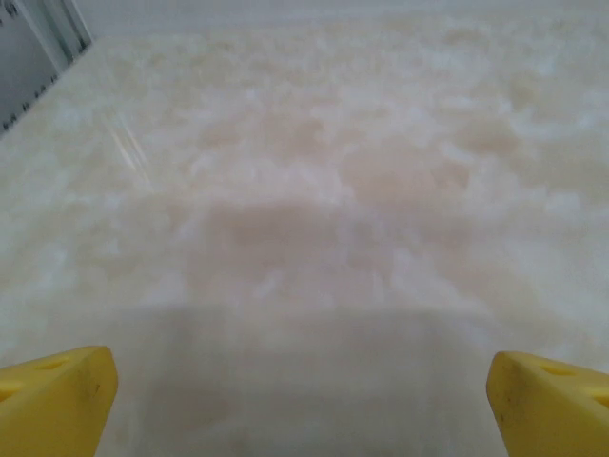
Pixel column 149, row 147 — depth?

I'd estimate 26.1 cm.

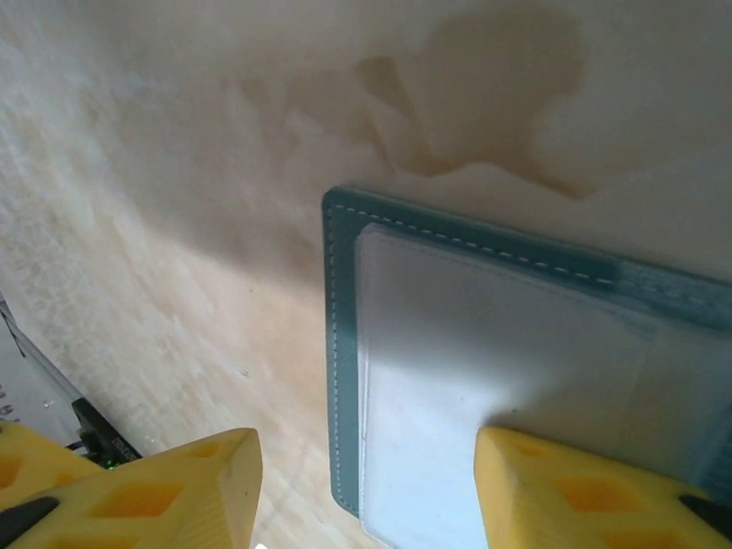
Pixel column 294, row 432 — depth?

I'd estimate 16.1 cm.

